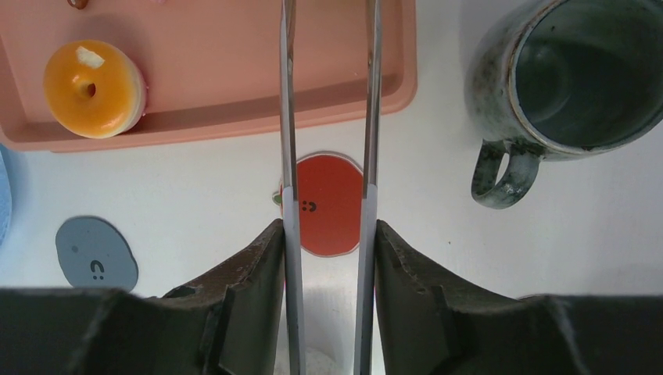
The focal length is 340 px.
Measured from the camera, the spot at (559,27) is 22 cm away.
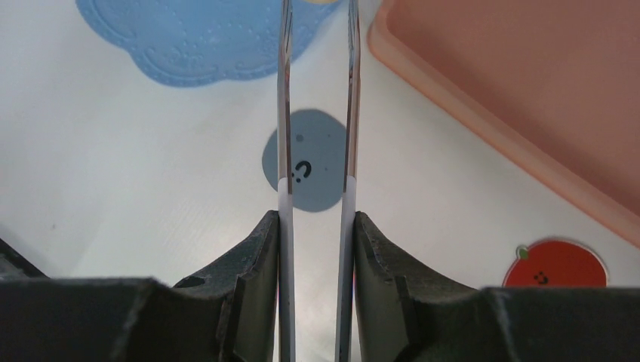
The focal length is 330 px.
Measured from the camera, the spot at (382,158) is 29 cm away.
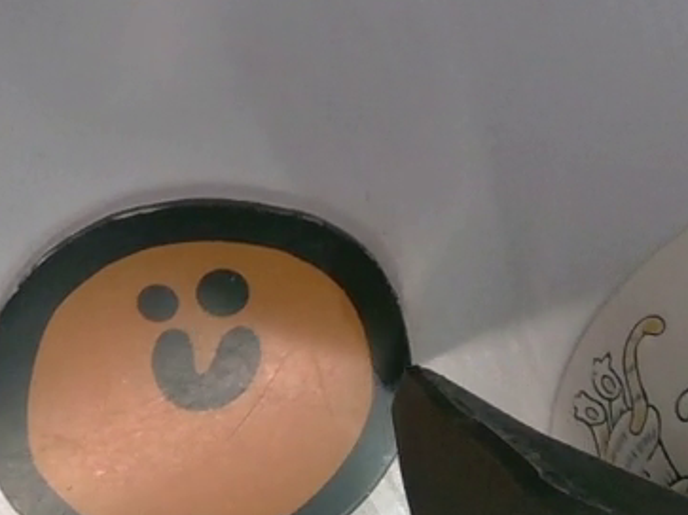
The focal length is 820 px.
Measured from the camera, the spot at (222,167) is 14 cm away.
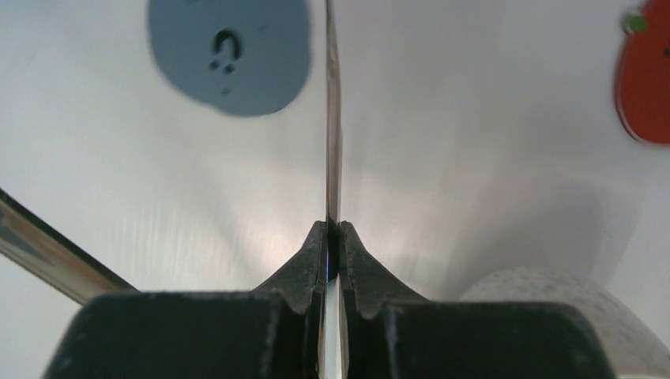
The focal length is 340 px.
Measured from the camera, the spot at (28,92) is 18 cm away.
